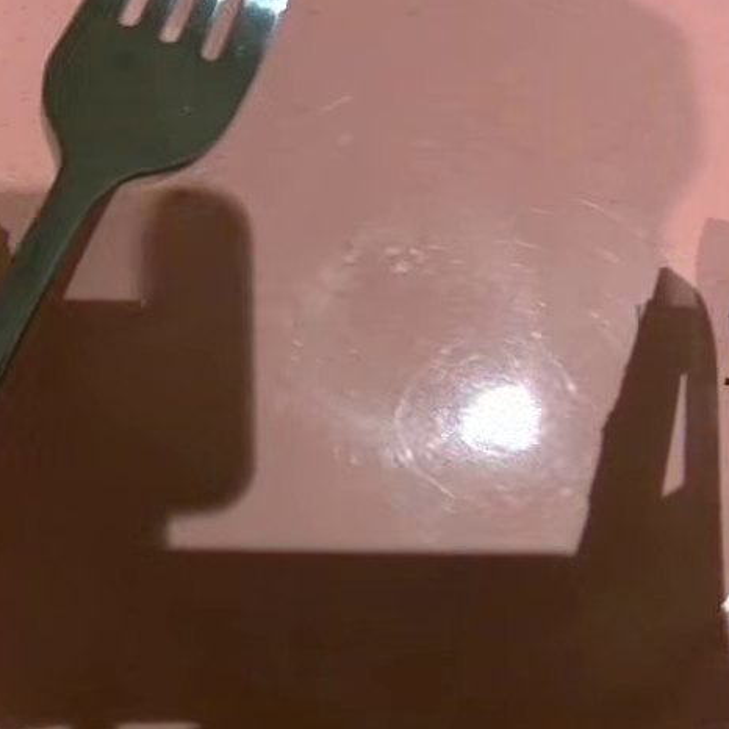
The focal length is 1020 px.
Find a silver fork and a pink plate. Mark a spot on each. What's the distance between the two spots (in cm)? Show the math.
Silver fork: at (140, 97), depth ≈ 13.3 cm
Pink plate: at (369, 593), depth ≈ 13.0 cm
Gap in the image plane ≈ 7.1 cm
Depth gap = 13.3 − 13.0 = 0.3 cm
Total distance = √(gap in the image plane² + depth gap²) = √(7.1² + 0.3²) = 7.1 cm
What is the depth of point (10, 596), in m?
0.132
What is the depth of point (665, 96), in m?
0.127
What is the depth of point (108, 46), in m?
0.134
